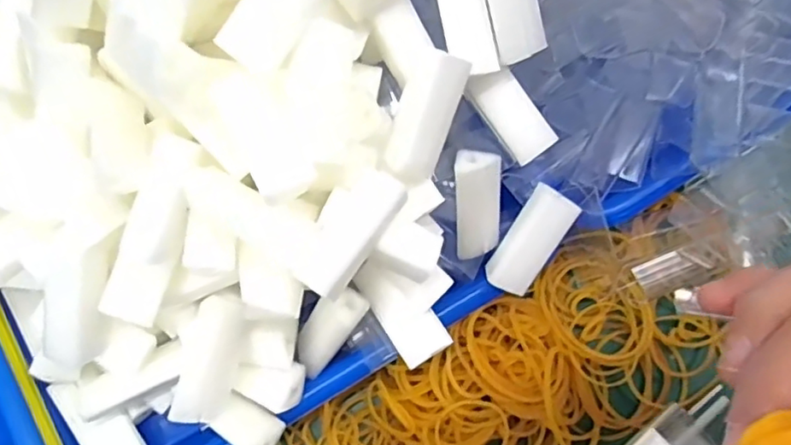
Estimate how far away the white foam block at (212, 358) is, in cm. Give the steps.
Opposite edges: (221, 293), (199, 423)
Real span ≈ 4.9 cm
Span in pixels = √((221 - 199)² + (423 - 293)²) = 132 px
Focal length ≈ 600 px
Distance = focal length · real span / span in pixels = 600 · 4.9 / 132 = 22.3 cm
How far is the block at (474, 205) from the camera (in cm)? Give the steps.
Opposite edges: (478, 151), (474, 258)
Real span ≈ 4.5 cm
Span in pixels = √((478 - 474)² + (258 - 151)²) = 107 px
Distance = focal length · real span / span in pixels = 600 · 4.5 / 107 = 25.2 cm
